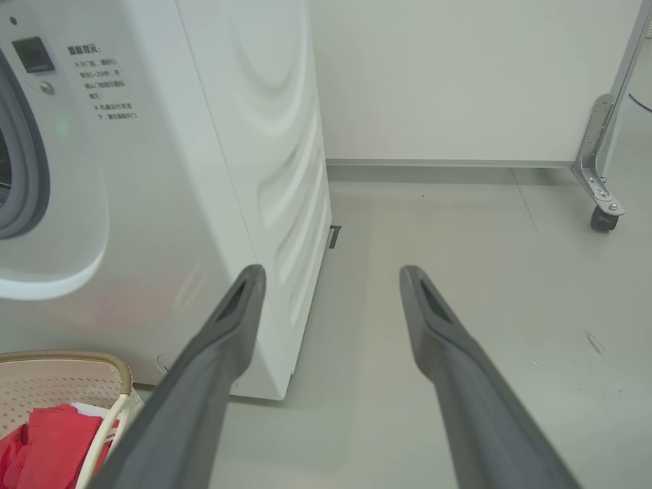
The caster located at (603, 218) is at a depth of 708 mm.
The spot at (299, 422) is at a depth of 475 mm.
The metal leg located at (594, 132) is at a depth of 770 mm.
